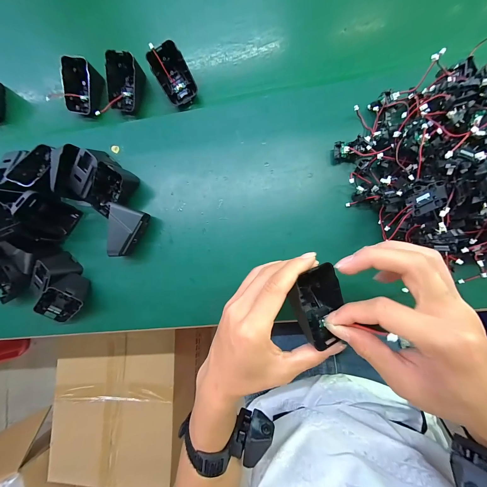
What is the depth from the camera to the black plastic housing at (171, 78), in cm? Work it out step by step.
Edge pixels: (150, 42), (183, 108)
True size across the line of sight ≈ 10.1 cm
Size in pixels = sqrt((183 - 150)^2 + (108 - 42)^2) = 74 px
Focal length ≈ 230 px
Distance from the camera = focal length * true size / size in pixels = 230 * 10.1 / 74 = 31.4 cm
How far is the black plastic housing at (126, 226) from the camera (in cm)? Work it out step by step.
Edge pixels: (115, 203), (115, 256)
True size across the line of sight ≈ 7.0 cm
Size in pixels = 256 - 203 = 53 px
Distance from the camera = focal length * true size / size in pixels = 230 * 7.0 / 53 = 30.4 cm
